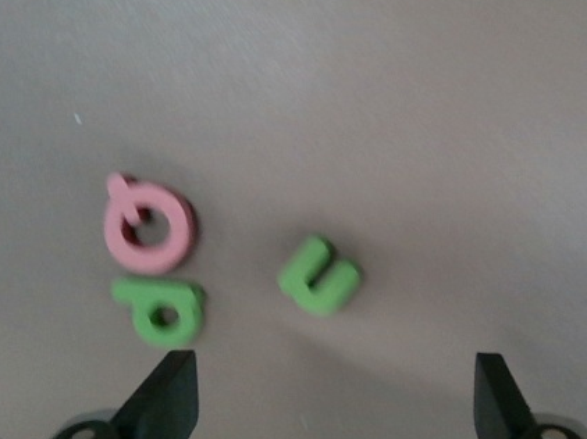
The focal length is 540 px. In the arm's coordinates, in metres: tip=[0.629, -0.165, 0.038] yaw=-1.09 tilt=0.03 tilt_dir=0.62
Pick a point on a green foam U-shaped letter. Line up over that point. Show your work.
Green foam U-shaped letter: at (320, 275)
Going straight down, the gripper lands at: (343, 338)
Error right in the picture ≈ -0.008 m
Error up in the picture ≈ 0.026 m
Picture right, in the arm's axes = (cos(yaw), sin(yaw)) = (cos(-1.09), sin(-1.09)) = (0.462, -0.887)
Picture up, in the arm's axes = (-sin(yaw), cos(yaw)) = (0.887, 0.462)
Move = error right * picture right + error up * picture up = -0.008 * (0.462, -0.887) + 0.026 * (0.887, 0.462) = (0.019, 0.019) m
Target = tip + move = (0.629, -0.165) + (0.019, 0.019) = (0.648, -0.146) m
Length of the move = sqrt(0.019^2 + 0.019^2) = 0.027 m
Lined up before moving (within 0.02 m)? 0.027 >= 0.02, so no
